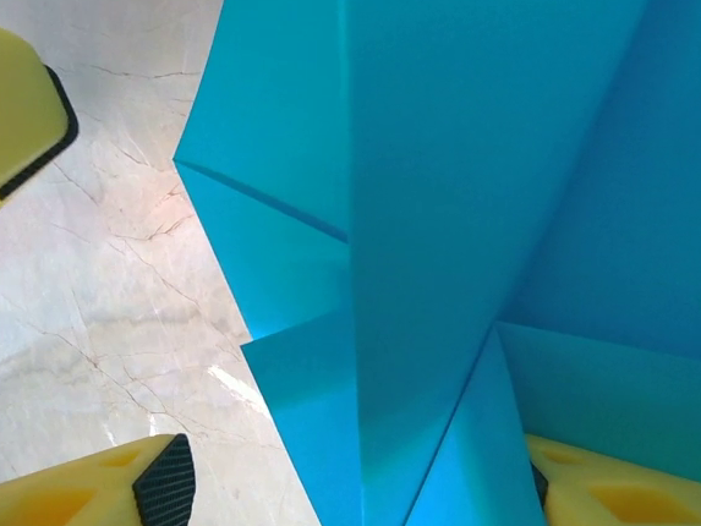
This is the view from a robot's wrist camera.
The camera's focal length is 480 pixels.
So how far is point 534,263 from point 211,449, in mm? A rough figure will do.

Point 534,263 and point 211,449 are 123 millimetres apart.

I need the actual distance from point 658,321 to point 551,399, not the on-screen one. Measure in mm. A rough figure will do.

From point 658,321 to point 551,399 it is 23 millimetres.

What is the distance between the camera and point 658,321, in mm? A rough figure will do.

Point 658,321 is at a depth of 85 millimetres.

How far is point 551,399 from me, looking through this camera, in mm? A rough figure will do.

The camera's distance to point 551,399 comes out to 91 millimetres.

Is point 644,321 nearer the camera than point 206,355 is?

yes

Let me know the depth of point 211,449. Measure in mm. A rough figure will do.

The camera sees point 211,449 at a depth of 159 millimetres.

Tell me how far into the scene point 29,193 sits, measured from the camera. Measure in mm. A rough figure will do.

The distance from the camera to point 29,193 is 176 millimetres.

